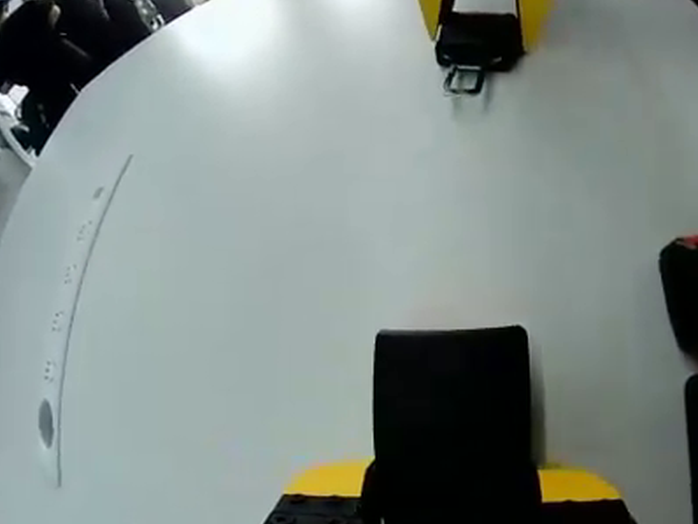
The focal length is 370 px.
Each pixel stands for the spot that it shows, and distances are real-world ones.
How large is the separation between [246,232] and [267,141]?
0.069 m

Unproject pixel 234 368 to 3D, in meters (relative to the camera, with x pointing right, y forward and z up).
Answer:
(-0.058, 0.169, -0.049)

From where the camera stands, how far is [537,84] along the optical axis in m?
0.183

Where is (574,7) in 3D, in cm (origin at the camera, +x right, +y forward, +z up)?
(16.6, 21.4, 22.0)

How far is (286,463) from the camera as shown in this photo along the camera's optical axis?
142 mm

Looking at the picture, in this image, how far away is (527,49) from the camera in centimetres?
19.6

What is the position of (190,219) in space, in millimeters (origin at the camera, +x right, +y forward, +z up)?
(-105, 228, 28)

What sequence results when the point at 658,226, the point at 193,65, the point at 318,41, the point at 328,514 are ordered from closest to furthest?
the point at 328,514
the point at 658,226
the point at 318,41
the point at 193,65

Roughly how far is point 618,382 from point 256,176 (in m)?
0.217

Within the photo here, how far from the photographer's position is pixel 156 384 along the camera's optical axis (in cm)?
18.5

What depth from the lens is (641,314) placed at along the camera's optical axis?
0.113 meters

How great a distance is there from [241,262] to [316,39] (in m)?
0.211

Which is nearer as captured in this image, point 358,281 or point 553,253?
point 553,253

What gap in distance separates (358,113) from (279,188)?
0.214ft

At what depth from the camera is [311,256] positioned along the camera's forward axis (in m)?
0.179

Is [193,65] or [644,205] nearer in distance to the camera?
[644,205]

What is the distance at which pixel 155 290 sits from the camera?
21.4cm

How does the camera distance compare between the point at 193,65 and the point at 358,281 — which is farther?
the point at 193,65

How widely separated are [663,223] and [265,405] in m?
0.201

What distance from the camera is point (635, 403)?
101 millimetres

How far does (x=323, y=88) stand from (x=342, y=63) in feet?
0.095

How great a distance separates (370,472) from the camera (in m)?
0.094

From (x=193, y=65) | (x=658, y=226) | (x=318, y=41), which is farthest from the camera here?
(x=193, y=65)
